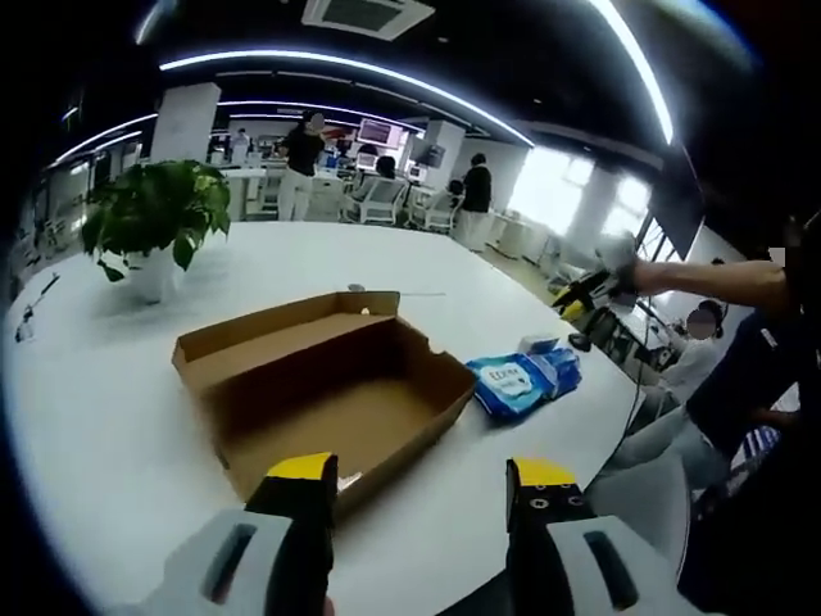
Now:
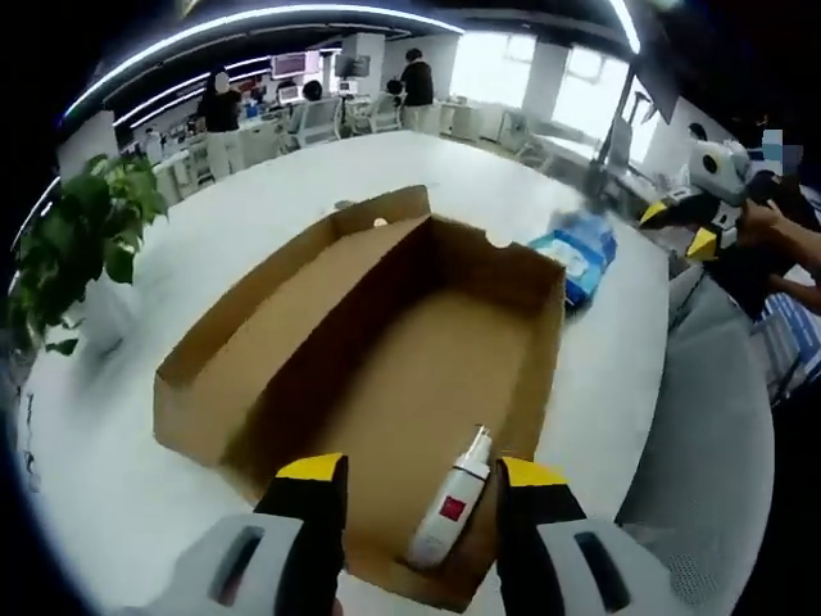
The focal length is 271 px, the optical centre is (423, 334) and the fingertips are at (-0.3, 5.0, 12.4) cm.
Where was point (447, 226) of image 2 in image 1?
[404, 328]
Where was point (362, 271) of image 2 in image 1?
[327, 337]
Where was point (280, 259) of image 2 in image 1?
[290, 309]
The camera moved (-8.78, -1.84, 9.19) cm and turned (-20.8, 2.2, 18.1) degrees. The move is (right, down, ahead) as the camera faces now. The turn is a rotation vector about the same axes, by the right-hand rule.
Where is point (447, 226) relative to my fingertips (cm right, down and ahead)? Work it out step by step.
Match in image 1: (404, 328)
Lens distortion: small
Corrected for the turn = (404, 328) rotated by (20.8, -2.2, -18.1) degrees = (374, 234)
Shift in x = 374 - 447 = -73 px
Pixels from centre = 374 - 423 = -49 px
Depth = (focal length * move right - pixels from centre * move ahead) / shift = (271 * (-8.78) - (-49) * 9.19) / (-73) = (-2379.38 - (-450.31)) / (-73) = -1929.07 / (-73) = 26.4 cm
Right of the camera ≈ 2.5 cm
Down from the camera ≈ -11.2 cm
Offset = (right, down, depth) - fingertips = (2.5, -11.2, 26.4) - (-0.3, 5.0, 12.4) = (2.8, -16.2, 14.0) cm
Between the fingers? no
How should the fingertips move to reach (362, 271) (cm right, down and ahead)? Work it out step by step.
Match in image 1: (327, 337)
Lens distortion: small
Corrected for the turn = (327, 337) rotated by (20.8, -2.2, -18.1) degrees = (301, 270)
Shift in x = 301 - 362 = -61 px
Pixels from centre = 301 - 423 = -122 px
Depth = (focal length * move right - pixels from centre * move ahead) / shift = (271 * (-8.78) - (-122) * 9.19) / (-61) = (-2379.38 - (-1121.18)) / (-61) = -1258.2 / (-61) = 20.6 cm
Right of the camera ≈ -4.8 cm
Down from the camera ≈ -5.0 cm
Offset = (right, down, depth) - fingertips = (-4.8, -5.0, 20.6) - (-0.3, 5.0, 12.4) = (-4.5, -10.0, 8.2) cm
Between the fingers? no
